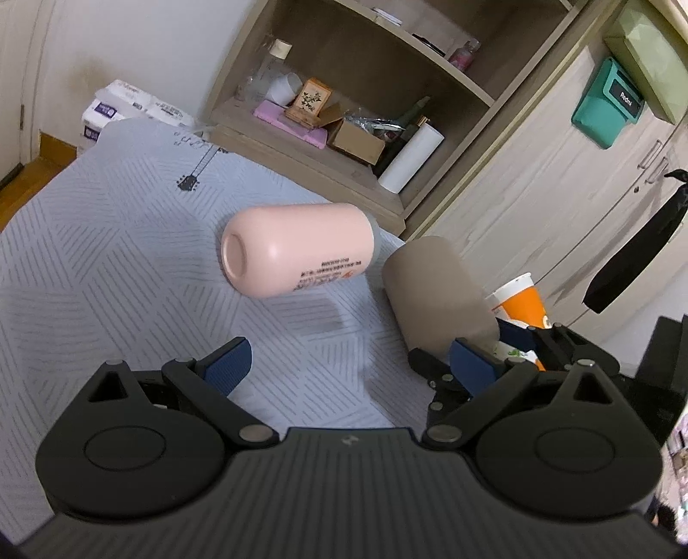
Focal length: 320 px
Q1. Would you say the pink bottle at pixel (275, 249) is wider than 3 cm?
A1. Yep.

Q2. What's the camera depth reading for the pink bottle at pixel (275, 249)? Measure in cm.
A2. 18.6 cm.

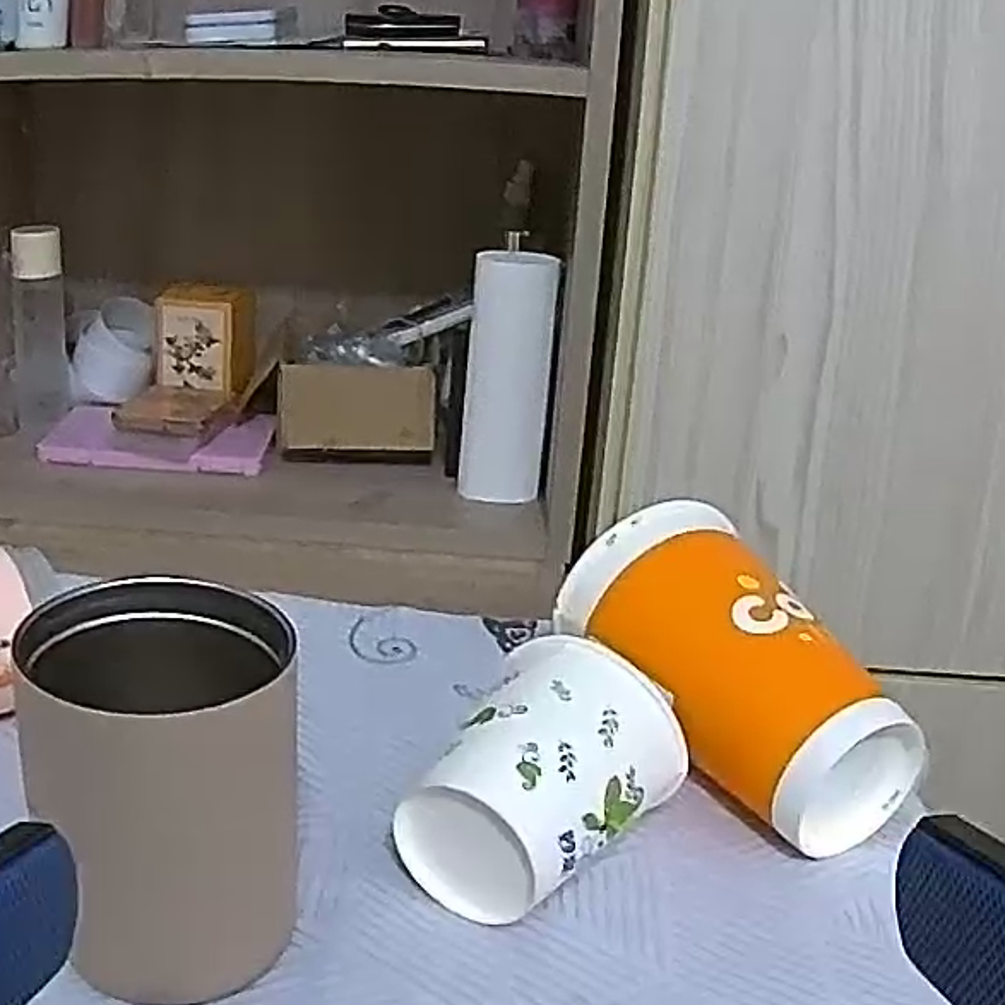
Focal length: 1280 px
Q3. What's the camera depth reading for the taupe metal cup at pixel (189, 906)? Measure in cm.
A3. 32.0 cm.

